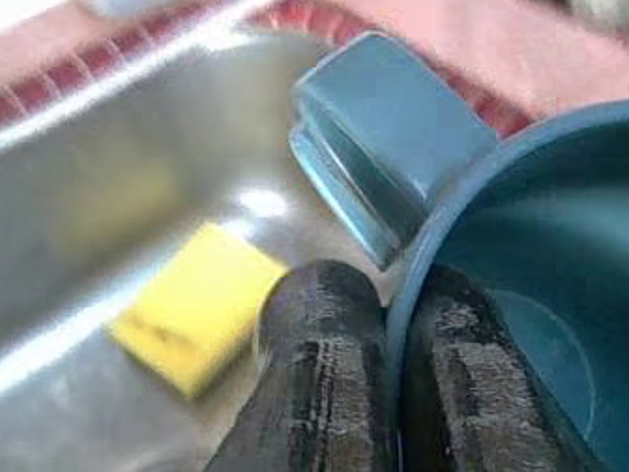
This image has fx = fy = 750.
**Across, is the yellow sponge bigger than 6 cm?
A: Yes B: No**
A: Yes

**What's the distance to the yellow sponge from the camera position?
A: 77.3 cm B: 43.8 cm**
B: 43.8 cm

